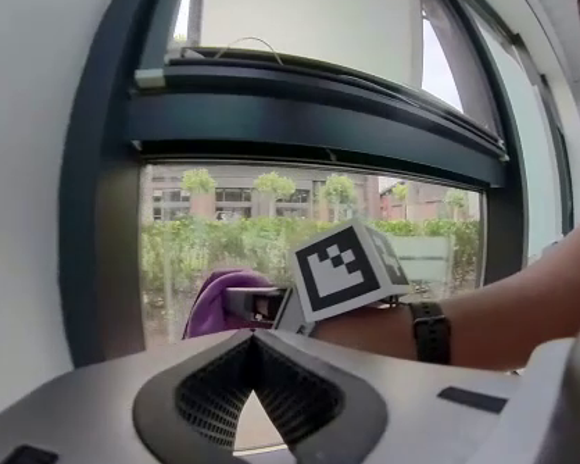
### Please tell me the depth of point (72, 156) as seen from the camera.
around 4.8 in

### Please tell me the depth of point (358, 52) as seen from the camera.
around 21.7 in

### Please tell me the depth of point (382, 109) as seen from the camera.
around 10.8 in

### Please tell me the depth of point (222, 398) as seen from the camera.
around 2.9 in

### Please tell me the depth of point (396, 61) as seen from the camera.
around 23.8 in

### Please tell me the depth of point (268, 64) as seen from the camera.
around 8.2 in

